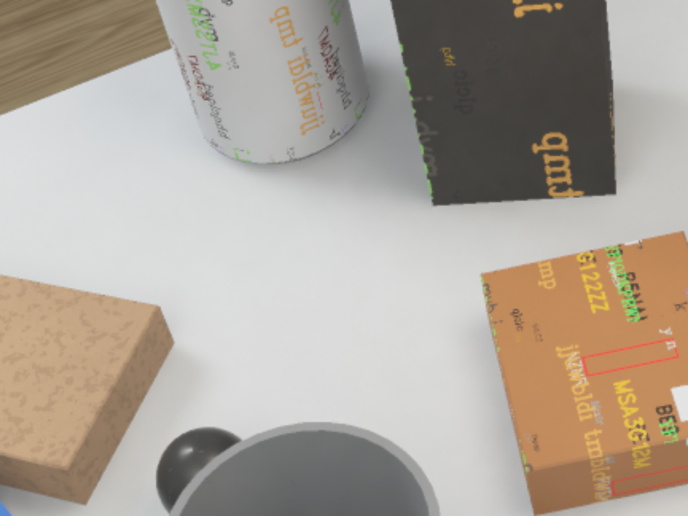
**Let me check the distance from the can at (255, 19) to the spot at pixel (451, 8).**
8.6 cm

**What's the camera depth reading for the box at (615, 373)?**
56.0 cm

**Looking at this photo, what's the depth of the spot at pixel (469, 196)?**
65.7 cm

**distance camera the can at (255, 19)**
63.4 cm

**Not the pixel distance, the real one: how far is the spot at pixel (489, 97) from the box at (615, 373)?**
11.9 cm

